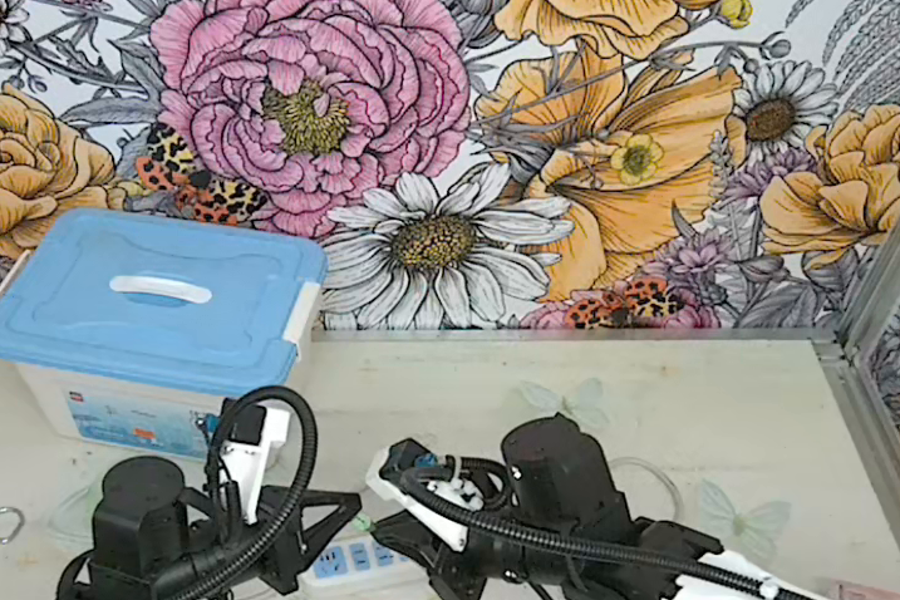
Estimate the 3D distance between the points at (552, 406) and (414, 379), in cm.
17.5
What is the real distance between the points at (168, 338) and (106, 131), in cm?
25.8
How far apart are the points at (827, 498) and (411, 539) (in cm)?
59.7
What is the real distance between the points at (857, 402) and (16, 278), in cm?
102.8
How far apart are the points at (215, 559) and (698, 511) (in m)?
0.608
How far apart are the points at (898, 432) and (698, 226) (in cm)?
36.7
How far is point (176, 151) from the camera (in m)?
1.079
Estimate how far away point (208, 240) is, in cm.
110.3
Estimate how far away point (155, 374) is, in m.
0.963
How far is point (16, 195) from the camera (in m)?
1.116
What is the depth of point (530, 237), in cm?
116.6
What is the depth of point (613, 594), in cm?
62.8
